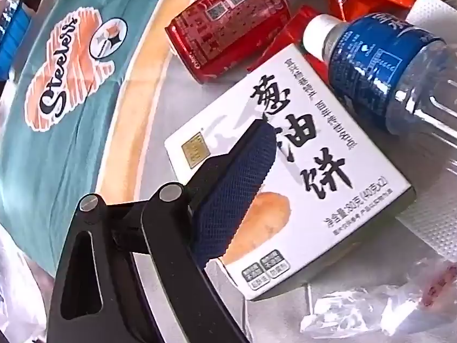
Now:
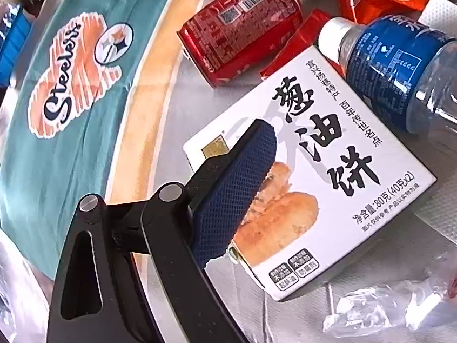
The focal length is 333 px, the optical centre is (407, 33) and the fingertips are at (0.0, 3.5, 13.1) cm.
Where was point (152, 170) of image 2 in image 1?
[140, 165]
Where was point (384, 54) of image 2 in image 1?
[365, 53]
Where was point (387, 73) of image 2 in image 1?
[367, 72]
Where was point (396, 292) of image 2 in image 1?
[373, 296]
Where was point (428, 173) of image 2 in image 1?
[402, 178]
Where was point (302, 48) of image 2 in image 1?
[283, 46]
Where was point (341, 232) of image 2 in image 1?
[312, 235]
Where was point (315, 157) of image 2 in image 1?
[288, 158]
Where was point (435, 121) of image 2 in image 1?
[414, 124]
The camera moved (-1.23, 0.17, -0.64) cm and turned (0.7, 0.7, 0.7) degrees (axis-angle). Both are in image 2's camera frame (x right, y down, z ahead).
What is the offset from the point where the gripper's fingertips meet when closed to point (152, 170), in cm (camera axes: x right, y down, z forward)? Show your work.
Same point in image 1: (140, 165)
Lens distortion: too large to triangulate
Depth ~ 19.0 cm
Right of the camera ~ -20.2 cm
Down from the camera ~ 10.8 cm
Offset = (right, down, depth) - fingertips = (-20.2, 10.8, 19.0) - (0.0, 3.5, 13.1) = (-20.2, 7.3, 5.9) cm
Between the fingers? no
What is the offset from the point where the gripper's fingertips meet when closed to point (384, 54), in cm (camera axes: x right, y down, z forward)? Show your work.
Same point in image 1: (365, 53)
Lens distortion: small
Corrected for the turn = (365, 53) rotated by (-0.7, -0.7, -0.7) degrees = (361, 58)
Shift in x = 361 - 384 = -23 px
Pixels from centre = 361 - 407 = -46 px
Depth = (focal length * move right - pixels from centre * move ahead) / shift = (333 * (-1.23) - (-46) * (-0.64)) / (-23) = (-409.59 - 29.44) / (-23) = -439.03 / (-23) = 19.1 cm
Right of the camera = (x - centre x) * depth / focal length = (384 - 407) * 19.1 / 333 = -1.3 cm
Down from the camera = (y - centre y) * depth / focal length = (54 - 33) * 19.1 / 333 = 1.2 cm
Offset = (right, down, depth) - fingertips = (-1.3, 1.2, 19.1) - (0.0, 3.5, 13.1) = (-1.3, -2.3, 6.0) cm
Between the fingers? no
